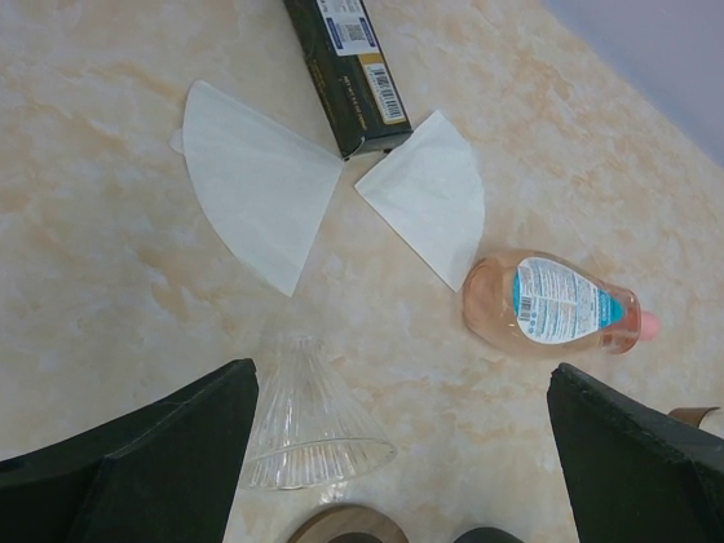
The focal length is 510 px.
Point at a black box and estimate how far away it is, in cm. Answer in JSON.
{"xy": [351, 65], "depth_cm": 35.3}
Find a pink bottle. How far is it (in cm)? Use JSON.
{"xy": [551, 304], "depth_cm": 39.7}
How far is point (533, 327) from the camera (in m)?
0.388
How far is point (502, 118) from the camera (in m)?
0.479
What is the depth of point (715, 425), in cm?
35.1
